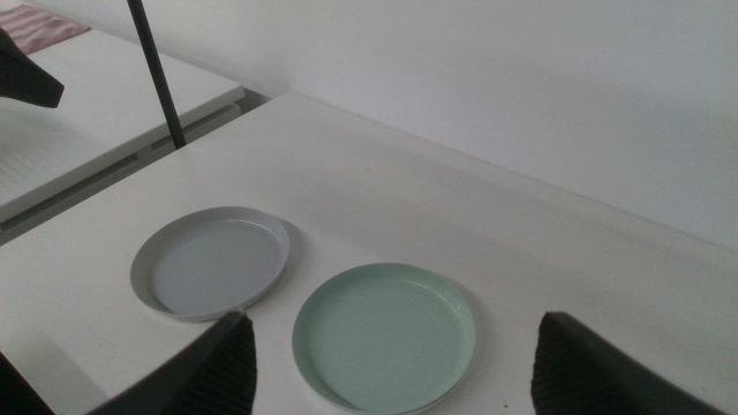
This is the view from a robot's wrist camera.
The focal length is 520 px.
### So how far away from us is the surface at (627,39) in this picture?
0.564 m

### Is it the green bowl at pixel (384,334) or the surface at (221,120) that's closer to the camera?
The green bowl at pixel (384,334)

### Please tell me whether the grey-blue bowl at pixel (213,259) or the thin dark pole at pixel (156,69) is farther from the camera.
The thin dark pole

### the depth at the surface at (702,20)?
0.509 m

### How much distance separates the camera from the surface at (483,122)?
0.742 m

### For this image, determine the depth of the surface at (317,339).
0.540 m

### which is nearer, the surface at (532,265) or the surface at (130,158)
The surface at (532,265)

